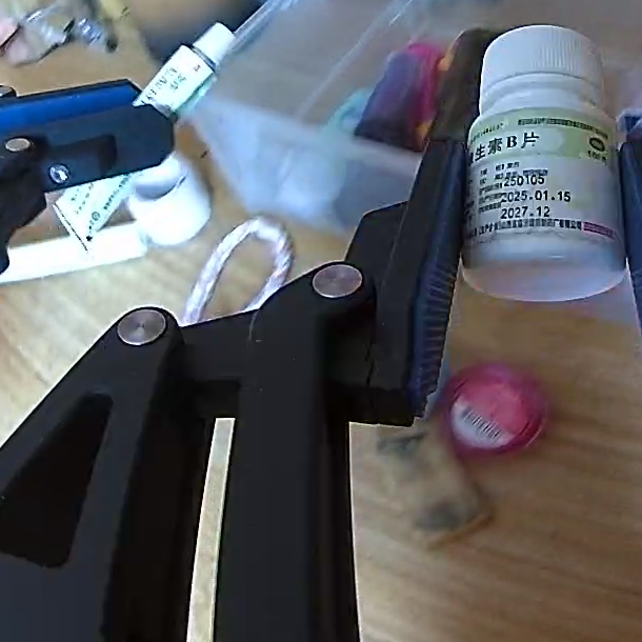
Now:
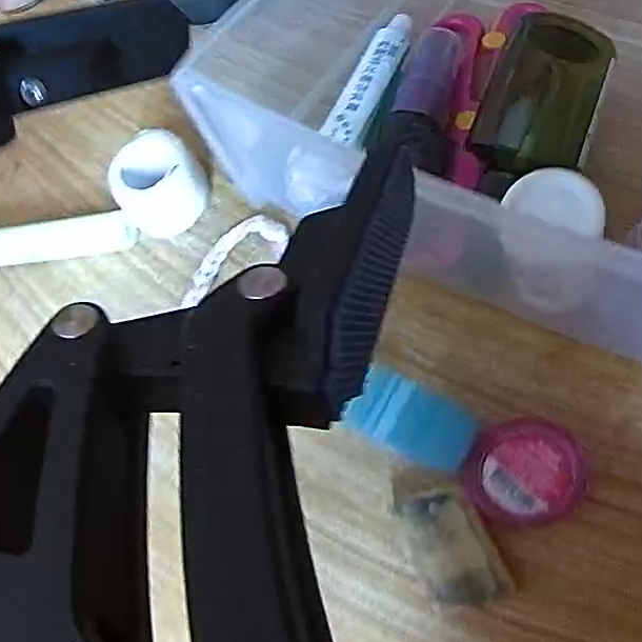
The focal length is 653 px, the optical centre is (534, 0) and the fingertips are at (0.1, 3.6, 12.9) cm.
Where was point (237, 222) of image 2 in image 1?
[236, 225]
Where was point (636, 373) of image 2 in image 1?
[588, 329]
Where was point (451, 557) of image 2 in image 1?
[428, 488]
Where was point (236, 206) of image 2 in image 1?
[235, 212]
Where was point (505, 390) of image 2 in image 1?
[471, 346]
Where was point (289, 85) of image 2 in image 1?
[280, 110]
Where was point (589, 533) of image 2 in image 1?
[553, 464]
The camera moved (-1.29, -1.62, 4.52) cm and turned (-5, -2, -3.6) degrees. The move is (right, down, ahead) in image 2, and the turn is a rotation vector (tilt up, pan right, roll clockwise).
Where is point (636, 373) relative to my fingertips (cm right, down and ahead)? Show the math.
Same point in image 1: (588, 329)
Lens distortion: too large to triangulate
Depth by eye ≈ 18.1 cm
Right of the camera ≈ 3.2 cm
Down from the camera ≈ 11.8 cm
From the fingertips = (right, down, depth) − fingertips = (3.2, 11.8, 18.1) − (0.1, 3.6, 12.9) = (3.1, 8.2, 5.2) cm
Would the fingertips close on that exact spot? no
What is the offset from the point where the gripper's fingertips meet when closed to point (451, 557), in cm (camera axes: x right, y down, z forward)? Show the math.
Same point in image 1: (428, 488)
Lens distortion: too large to triangulate
Depth by eye ≈ 12.7 cm
Right of the camera ≈ -2.3 cm
Down from the camera ≈ 15.1 cm
From the fingertips = (right, down, depth) − fingertips = (-2.3, 15.1, 12.7) − (0.1, 3.6, 12.9) = (-2.4, 11.5, -0.2) cm
Would the fingertips close on that exact spot? no
